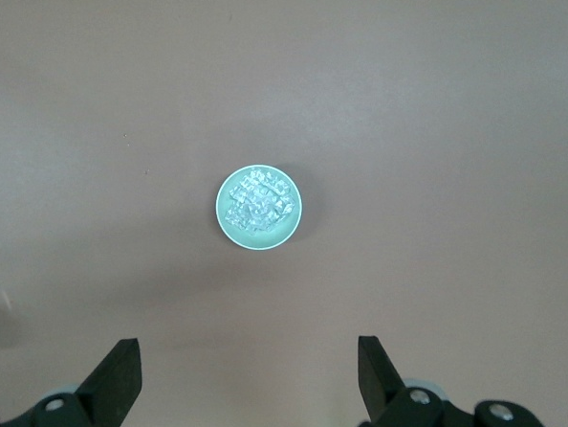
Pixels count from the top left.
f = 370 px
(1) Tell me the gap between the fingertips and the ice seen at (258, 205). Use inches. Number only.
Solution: 17.4
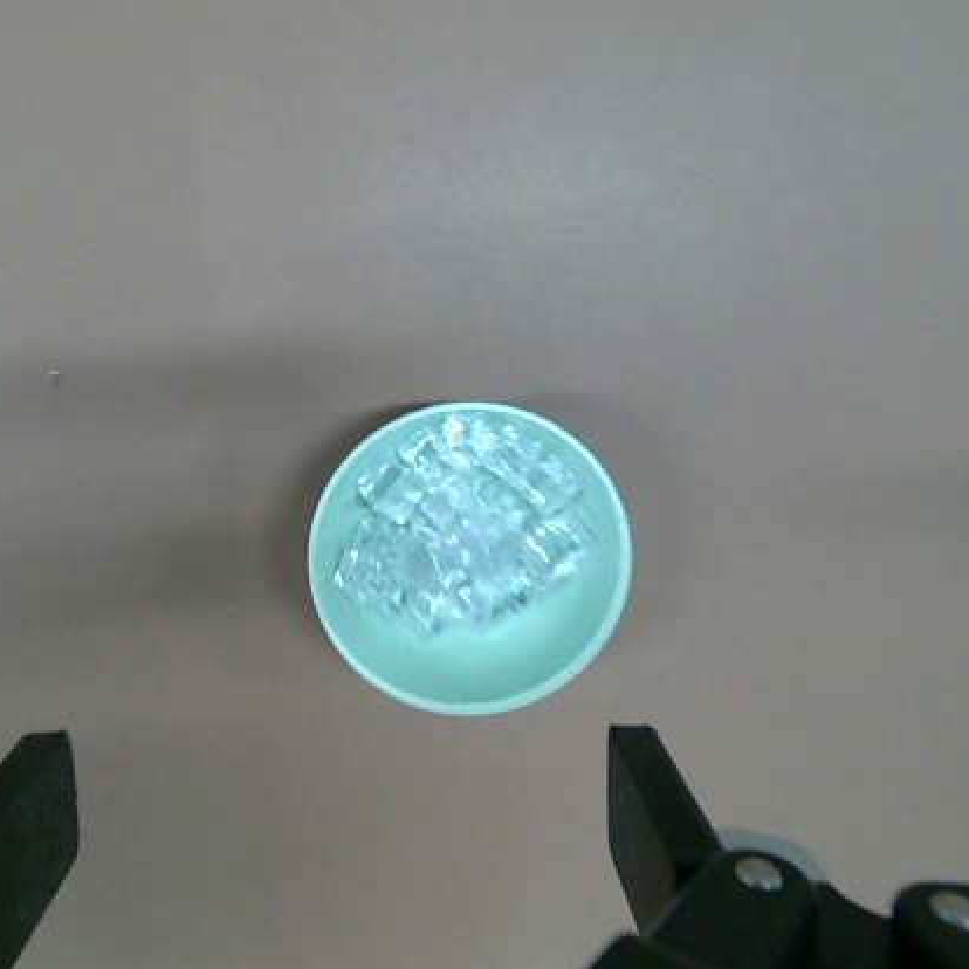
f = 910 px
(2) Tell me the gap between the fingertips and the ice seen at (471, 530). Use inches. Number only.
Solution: 9.3
